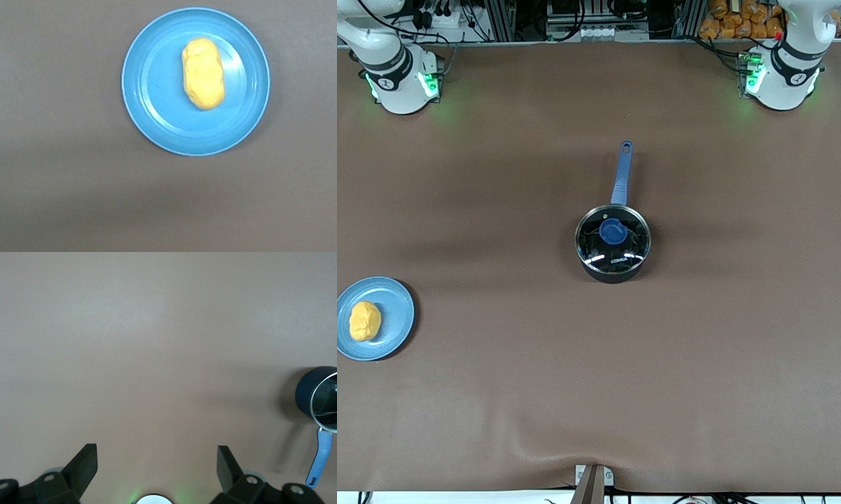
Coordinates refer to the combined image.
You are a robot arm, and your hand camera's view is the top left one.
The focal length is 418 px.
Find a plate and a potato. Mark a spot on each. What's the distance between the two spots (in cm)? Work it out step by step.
Plate: at (151, 88), depth ≈ 56.8 cm
Potato: at (205, 73), depth ≈ 51.7 cm
Gap in the image plane ≈ 7.7 cm
Depth gap = 56.8 − 51.7 = 5.1 cm
Distance = √(gap in the image plane² + depth gap²) = √(7.7² + 5.1²) = 9.2 cm
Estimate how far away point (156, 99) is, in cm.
56.9
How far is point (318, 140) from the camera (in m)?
0.580
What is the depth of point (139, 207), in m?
0.590
